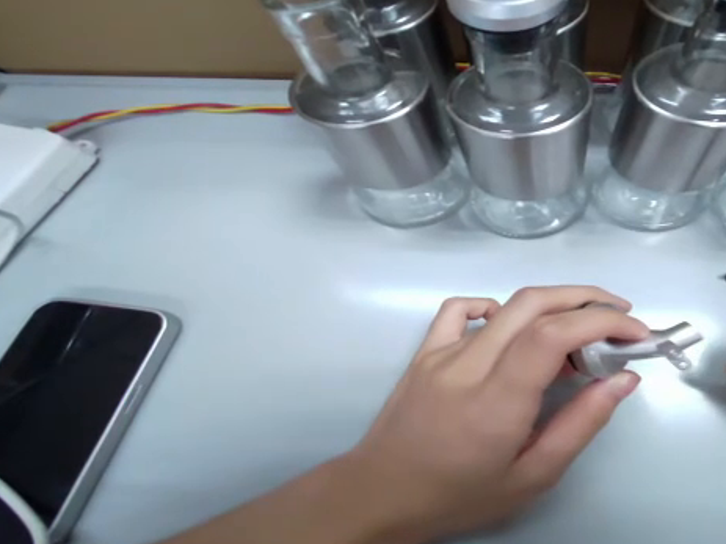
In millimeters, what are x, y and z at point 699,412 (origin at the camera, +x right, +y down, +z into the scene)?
(146, 83, 192)

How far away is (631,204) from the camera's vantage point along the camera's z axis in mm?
233

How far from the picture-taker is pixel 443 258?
0.263m

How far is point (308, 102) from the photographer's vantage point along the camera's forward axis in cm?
20.0

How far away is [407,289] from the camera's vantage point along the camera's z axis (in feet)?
0.866

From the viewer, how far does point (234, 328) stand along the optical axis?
0.288 metres

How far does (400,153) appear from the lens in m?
0.218

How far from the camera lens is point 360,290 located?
273mm

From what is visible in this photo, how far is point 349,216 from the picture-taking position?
29.0 centimetres

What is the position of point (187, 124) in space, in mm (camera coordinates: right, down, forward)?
(-107, -127, 355)

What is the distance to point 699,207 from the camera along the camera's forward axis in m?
0.220

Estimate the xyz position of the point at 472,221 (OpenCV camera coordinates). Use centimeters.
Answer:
(6.0, -3.7, 26.4)
